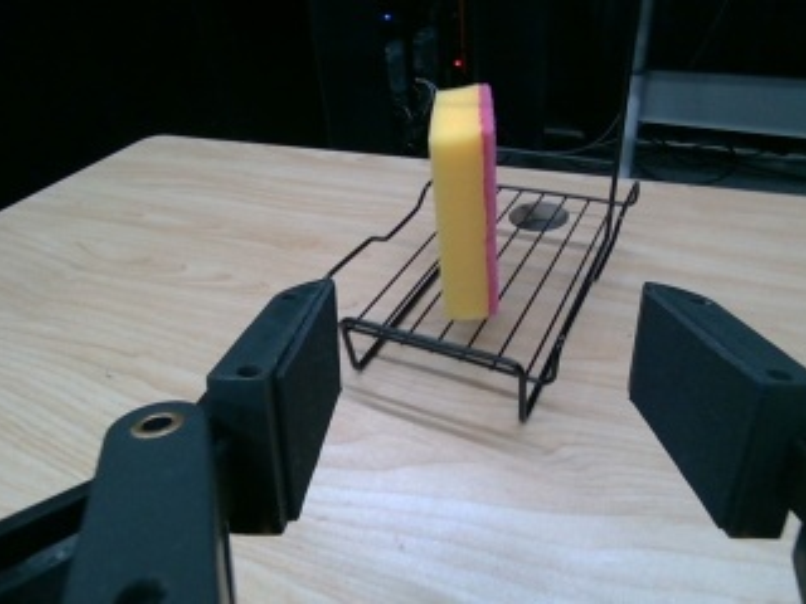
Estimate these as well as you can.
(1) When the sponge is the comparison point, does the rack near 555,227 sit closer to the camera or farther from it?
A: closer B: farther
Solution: B: farther
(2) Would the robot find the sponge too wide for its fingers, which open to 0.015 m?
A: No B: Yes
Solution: B: Yes
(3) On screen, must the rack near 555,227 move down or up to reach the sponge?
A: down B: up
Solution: B: up
